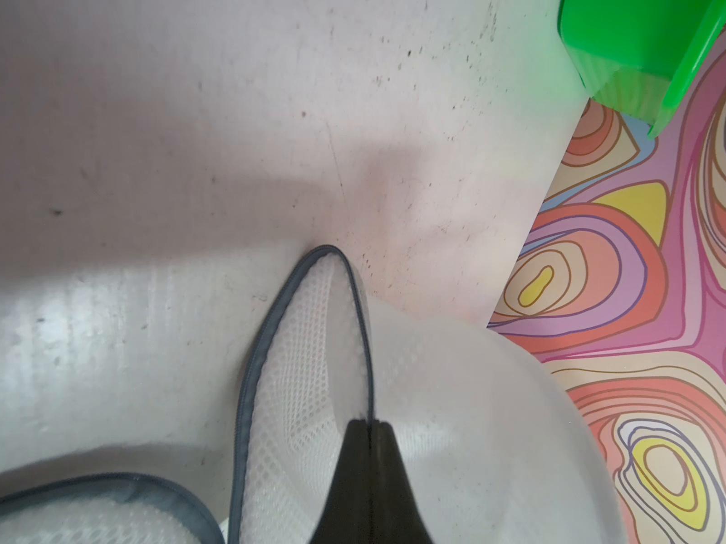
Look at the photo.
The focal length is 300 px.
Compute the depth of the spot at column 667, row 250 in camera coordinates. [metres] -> approximately 0.479 metres
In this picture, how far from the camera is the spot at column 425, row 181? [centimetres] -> approximately 18.4 centimetres
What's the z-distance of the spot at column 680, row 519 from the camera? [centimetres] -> approximately 51.6 centimetres
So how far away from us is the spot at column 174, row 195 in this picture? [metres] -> approximately 0.084 metres
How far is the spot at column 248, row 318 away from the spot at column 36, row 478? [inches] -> approximately 2.7 inches
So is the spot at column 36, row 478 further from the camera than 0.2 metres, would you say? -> no
